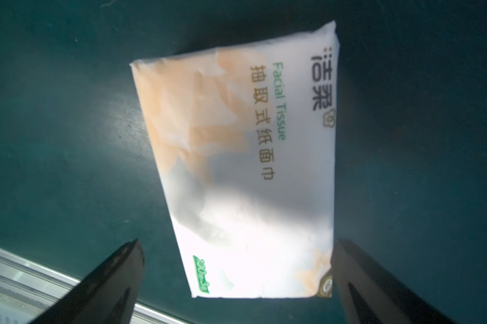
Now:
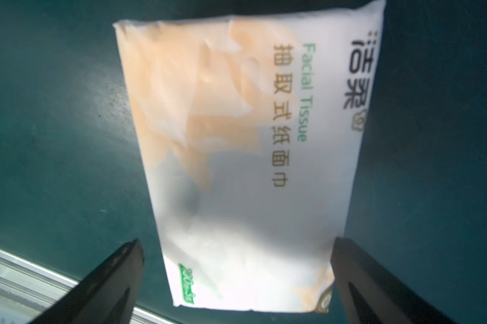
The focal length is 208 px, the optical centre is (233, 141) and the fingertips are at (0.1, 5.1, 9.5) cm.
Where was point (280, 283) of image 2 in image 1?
[282, 268]
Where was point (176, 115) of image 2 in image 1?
[181, 127]
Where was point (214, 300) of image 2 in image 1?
[226, 290]
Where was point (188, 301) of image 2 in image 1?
[203, 290]
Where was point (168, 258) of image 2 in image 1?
[184, 252]
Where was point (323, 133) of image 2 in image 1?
[299, 131]
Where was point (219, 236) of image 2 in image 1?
[224, 226]
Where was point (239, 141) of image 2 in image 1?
[234, 146]
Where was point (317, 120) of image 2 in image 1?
[292, 121]
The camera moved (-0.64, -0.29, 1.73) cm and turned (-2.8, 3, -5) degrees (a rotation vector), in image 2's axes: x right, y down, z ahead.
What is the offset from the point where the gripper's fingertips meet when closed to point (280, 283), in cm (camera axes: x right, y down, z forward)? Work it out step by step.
In image 1: (282, 268)
Lens distortion: small
With the camera's turn undone = (282, 268) rotated by (2.8, -3, 5) degrees = (259, 256)
Disparity in y = 256 - 283 = -27 px
Pixels from centre = 256 - 141 = 115 px
Depth = (focal length · move down - pixels from centre · move ahead) / disparity = (208 · (-0.29) - 115 · 1.73) / (-27) = (-60.32 - 198.95) / (-27) = -259.27 / (-27) = 9.6 cm
Right of the camera ≈ 2.2 cm
Down from the camera ≈ 6.2 cm
From the fingertips = (right, down, depth) - fingertips = (2.2, 6.2, 9.6) - (0.1, 5.1, 9.5) = (2.1, 1.1, 0.1) cm
If I closed now, would that point be between the fingertips? maybe
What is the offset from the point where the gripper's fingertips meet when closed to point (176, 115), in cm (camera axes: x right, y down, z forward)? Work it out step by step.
In image 1: (181, 127)
Lens distortion: small
With the camera's turn undone = (181, 127) rotated by (2.8, -3, 5) degrees = (171, 111)
Disparity in x = 171 - 176 = -5 px, too small to triangulate
Estimated depth ≈ 7.6 cm
Right of the camera = (x - centre x) · depth / focal length = (176 - 233) · 7.6 / 208 = -2.1 cm
Down from the camera = (y - centre y) · depth / focal length = (115 - 141) · 7.6 / 208 = -0.9 cm
From the fingertips = (right, down, depth) - fingertips = (-2.1, -0.9, 7.6) - (0.1, 5.1, 9.5) = (-2.2, -6.0, -1.9) cm
If I closed now, would that point be between the fingertips? no
